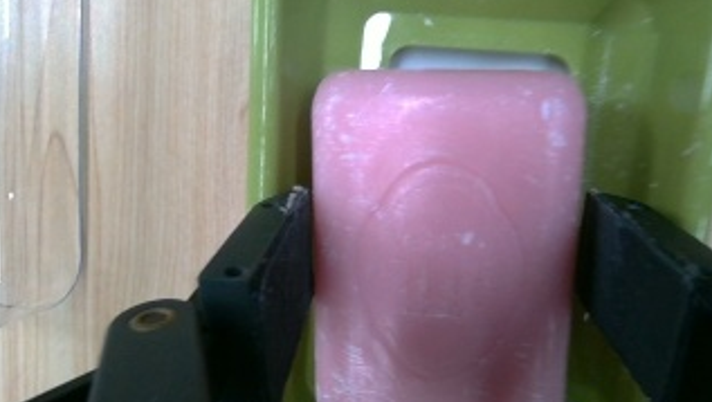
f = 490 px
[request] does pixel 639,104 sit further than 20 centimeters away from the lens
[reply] no
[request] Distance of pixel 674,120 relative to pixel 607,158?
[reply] about 1.8 centimeters
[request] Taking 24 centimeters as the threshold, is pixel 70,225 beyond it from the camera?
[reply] no
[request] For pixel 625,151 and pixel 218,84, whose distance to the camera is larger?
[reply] pixel 218,84
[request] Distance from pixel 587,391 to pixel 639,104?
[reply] about 6.6 centimeters
